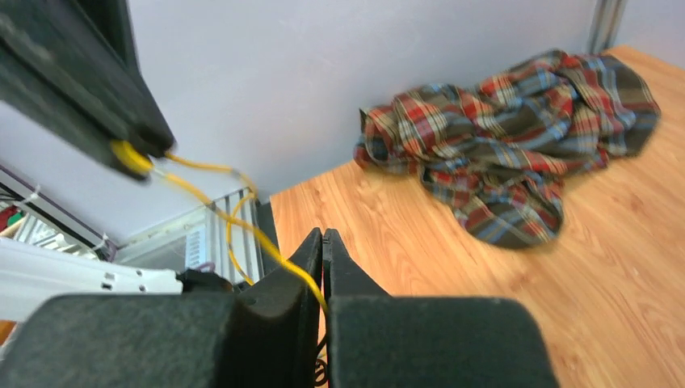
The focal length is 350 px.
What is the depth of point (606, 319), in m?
0.361
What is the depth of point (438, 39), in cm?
57.4
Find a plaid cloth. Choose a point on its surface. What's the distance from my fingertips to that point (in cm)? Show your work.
Where the fingertips would meet: pixel (325, 237), depth ≈ 14.9 cm
Plaid cloth: pixel (491, 139), depth ≈ 48.6 cm
Forward = object depth - fingertip depth = 48.6 - 14.9 = 33.7 cm
Right of the fingertips ≈ 22.0 cm
Down from the fingertips ≈ -9.3 cm
Straight-line distance = √(forward² + right² + down²) = √(33.7² + 22.0² + (-9.3)²) = 41.3 cm
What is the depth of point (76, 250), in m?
0.647
